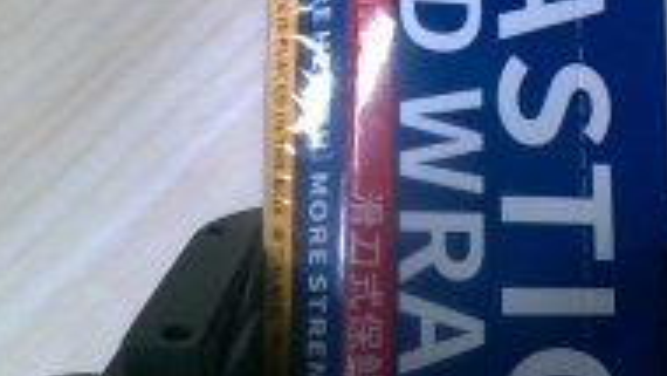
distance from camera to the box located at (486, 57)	8.8 centimeters
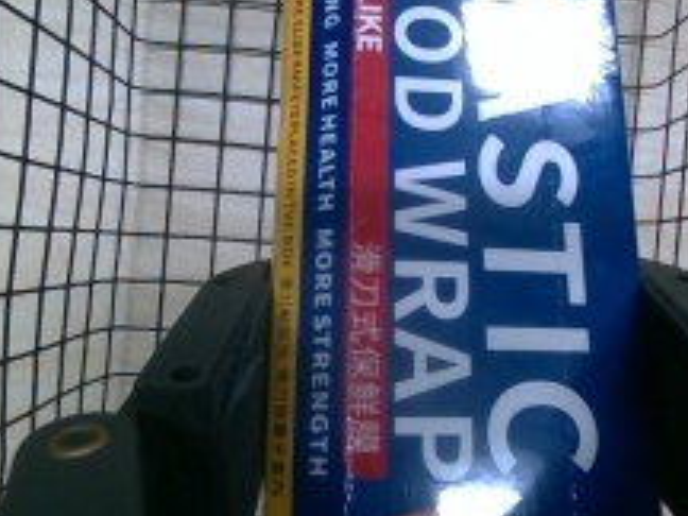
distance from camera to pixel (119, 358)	19.5 centimeters
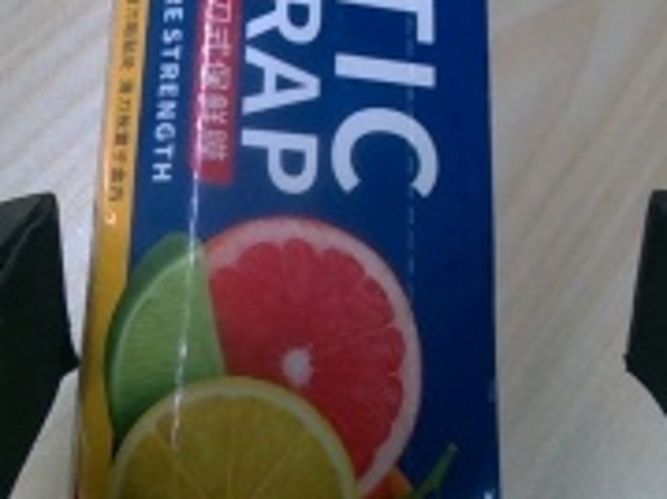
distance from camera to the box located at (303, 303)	9.2 centimeters
